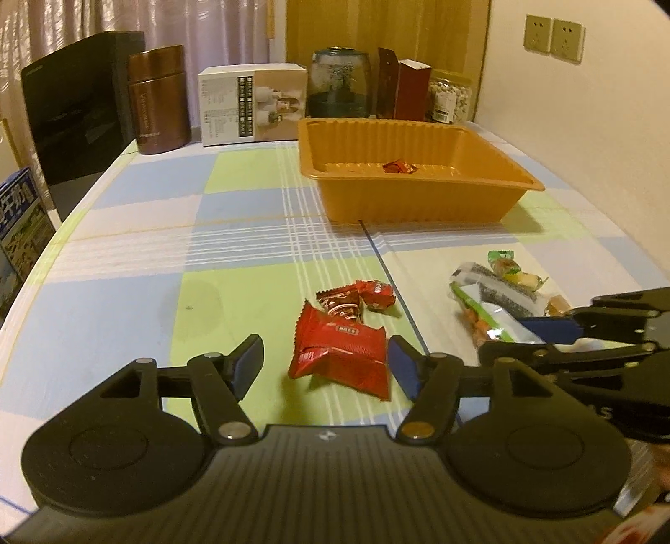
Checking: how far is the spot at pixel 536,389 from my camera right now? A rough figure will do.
0.07 metres.
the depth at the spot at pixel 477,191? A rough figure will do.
0.29 metres.
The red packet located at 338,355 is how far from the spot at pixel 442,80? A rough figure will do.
0.63 metres.
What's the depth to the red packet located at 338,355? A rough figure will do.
0.17 metres.
